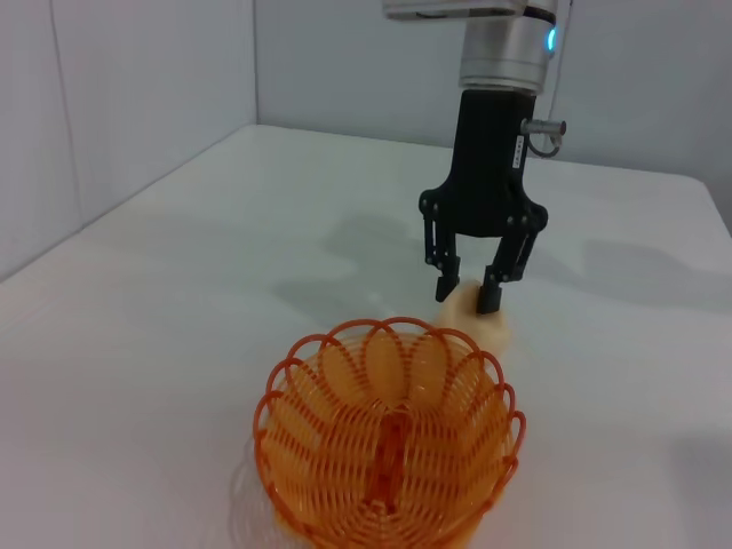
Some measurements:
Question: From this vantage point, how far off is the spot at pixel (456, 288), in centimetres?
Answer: about 47.7 centimetres

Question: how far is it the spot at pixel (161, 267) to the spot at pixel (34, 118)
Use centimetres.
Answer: about 14.8 centimetres

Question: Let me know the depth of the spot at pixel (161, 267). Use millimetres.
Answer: about 578 millimetres

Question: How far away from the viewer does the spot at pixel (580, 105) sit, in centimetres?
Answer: about 85.8 centimetres

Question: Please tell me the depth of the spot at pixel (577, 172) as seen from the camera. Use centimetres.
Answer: about 84.9 centimetres

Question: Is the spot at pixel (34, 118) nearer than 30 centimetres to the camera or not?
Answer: nope

